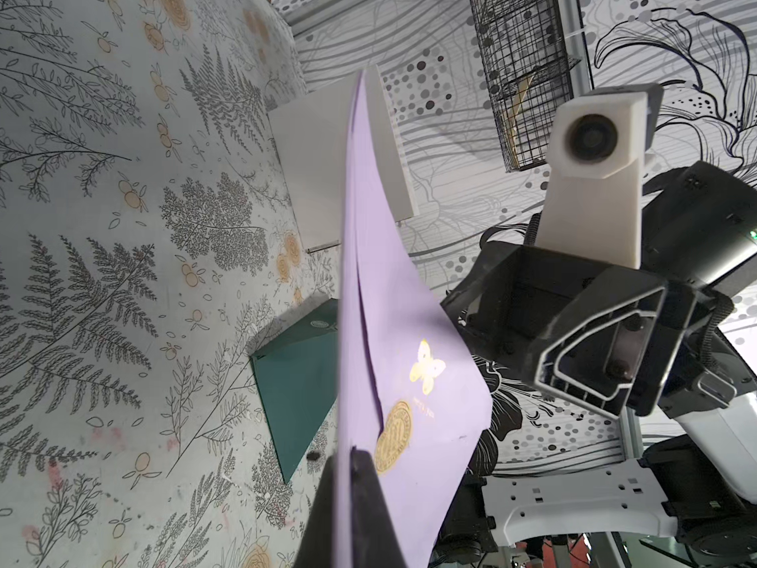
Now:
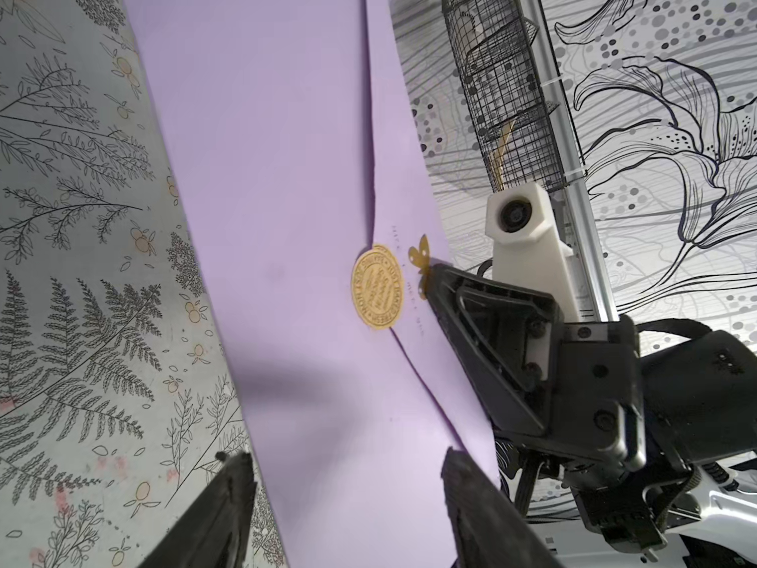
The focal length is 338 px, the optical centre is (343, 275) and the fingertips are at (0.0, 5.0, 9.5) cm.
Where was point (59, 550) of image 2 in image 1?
[55, 526]
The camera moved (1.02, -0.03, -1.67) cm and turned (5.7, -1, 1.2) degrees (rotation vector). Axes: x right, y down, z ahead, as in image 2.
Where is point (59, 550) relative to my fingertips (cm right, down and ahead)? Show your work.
Same point in image 1: (55, 526)
Lens distortion: small
Corrected for the turn = (55, 526) rotated by (-5.7, 1, -1.2) degrees = (47, 585)
Disparity in y = 585 - 550 = 35 px
Pixels from centre = 585 - 275 = 310 px
Depth = (focal length * move down - pixels from centre * move ahead) / disparity = (338 * (-0.03) - 310 * (-1.67)) / 35 = (-10.14 - (-517.7)) / 35 = 507.56 / 35 = 14.5 cm
Right of the camera ~ -12.3 cm
Down from the camera ~ 11.1 cm
Offset = (right, down, depth) - fingertips = (-12.3, 11.1, 14.5) - (0.0, 5.0, 9.5) = (-12.3, 6.1, 5.0) cm
Would the fingertips close on that exact spot? no
